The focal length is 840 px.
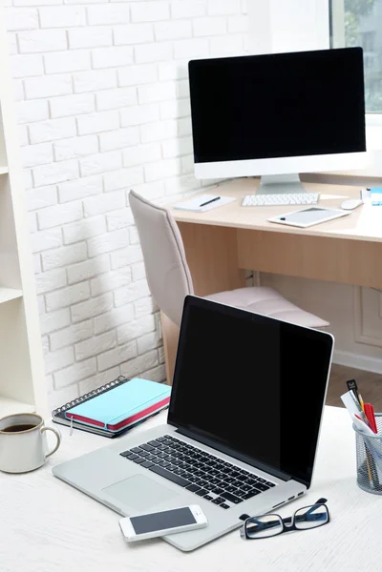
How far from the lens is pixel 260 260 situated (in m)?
3.60

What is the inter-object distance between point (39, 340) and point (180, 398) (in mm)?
860

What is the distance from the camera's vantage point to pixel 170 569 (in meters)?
1.14

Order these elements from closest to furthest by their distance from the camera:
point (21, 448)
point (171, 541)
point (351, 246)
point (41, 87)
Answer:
point (171, 541) → point (21, 448) → point (41, 87) → point (351, 246)

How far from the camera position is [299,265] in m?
3.48

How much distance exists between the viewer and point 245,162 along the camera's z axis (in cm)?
321

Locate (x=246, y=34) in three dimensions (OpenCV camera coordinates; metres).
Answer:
(0.24, -1.07, 3.56)

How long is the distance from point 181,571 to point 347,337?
8.51 feet

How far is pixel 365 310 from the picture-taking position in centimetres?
353

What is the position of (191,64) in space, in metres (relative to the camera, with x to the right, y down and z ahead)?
(0.00, -0.82, 3.11)

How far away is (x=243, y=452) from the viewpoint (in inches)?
55.2

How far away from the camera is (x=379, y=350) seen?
11.6ft

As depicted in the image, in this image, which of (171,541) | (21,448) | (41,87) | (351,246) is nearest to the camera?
(171,541)

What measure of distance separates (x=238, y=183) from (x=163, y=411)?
2.07 meters

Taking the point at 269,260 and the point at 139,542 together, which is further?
the point at 269,260

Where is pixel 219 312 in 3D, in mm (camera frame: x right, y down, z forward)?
(49, 46, 1471)

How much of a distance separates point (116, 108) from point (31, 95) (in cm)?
39

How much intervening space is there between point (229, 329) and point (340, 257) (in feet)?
6.41

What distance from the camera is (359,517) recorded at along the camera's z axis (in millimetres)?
1239

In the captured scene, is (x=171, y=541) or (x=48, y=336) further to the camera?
(x=48, y=336)

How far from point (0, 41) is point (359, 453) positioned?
1.37 m

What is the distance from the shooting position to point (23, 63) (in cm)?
270

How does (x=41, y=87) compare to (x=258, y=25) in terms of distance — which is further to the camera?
(x=258, y=25)
